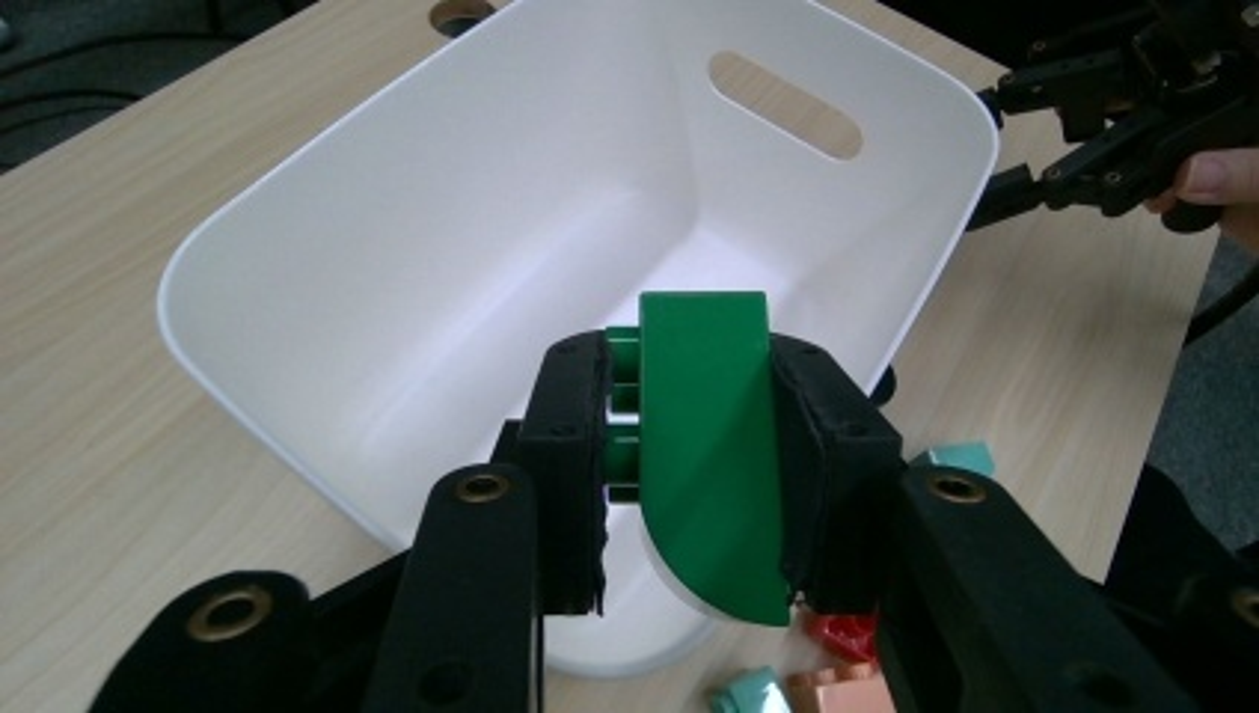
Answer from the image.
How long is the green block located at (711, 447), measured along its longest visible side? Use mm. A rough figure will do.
50 millimetres.
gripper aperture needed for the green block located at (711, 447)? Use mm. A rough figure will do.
20 millimetres
